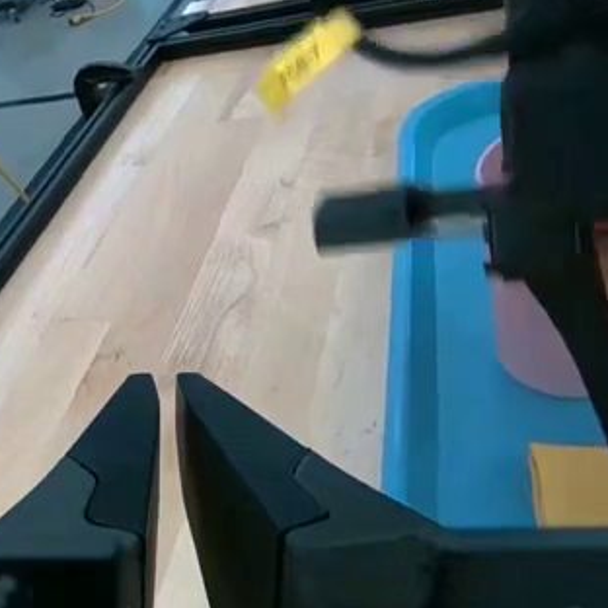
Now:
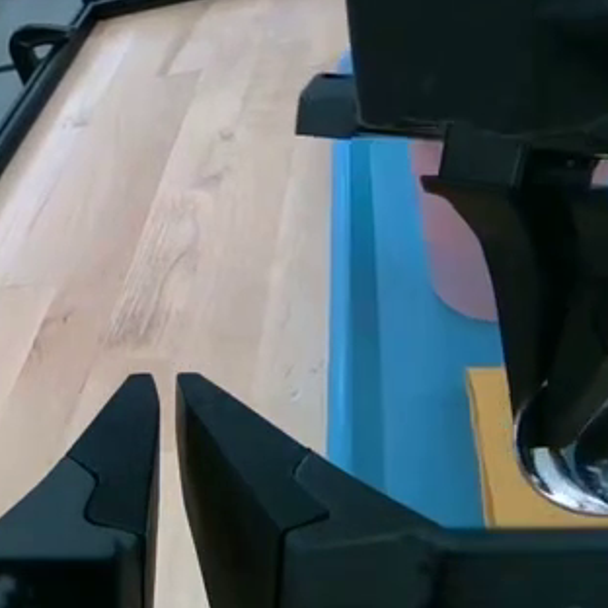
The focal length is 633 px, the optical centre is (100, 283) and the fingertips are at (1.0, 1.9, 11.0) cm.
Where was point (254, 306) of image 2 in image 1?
[308, 361]
